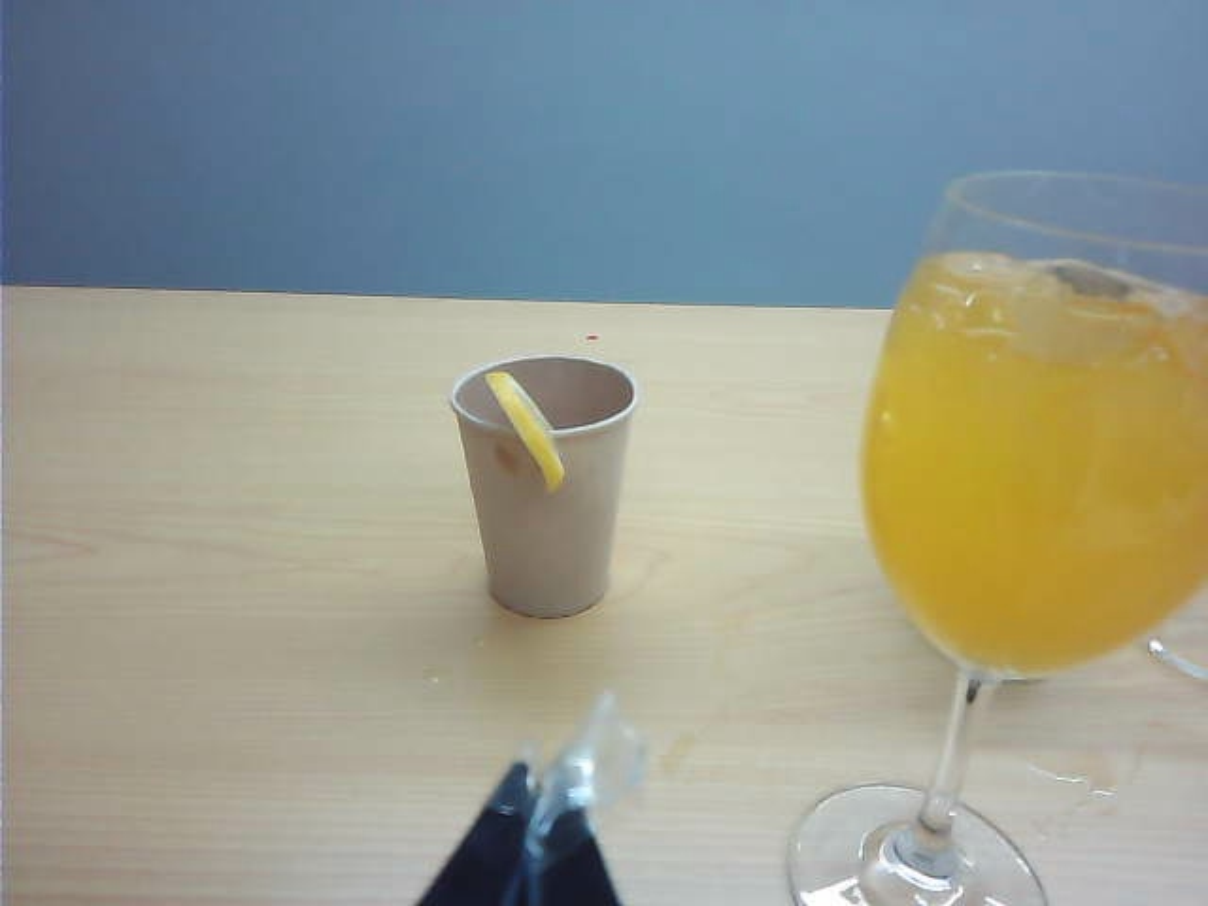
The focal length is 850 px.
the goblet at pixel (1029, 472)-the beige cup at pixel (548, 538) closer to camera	goblet
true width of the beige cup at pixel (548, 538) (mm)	59
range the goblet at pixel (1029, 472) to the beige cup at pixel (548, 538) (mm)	209
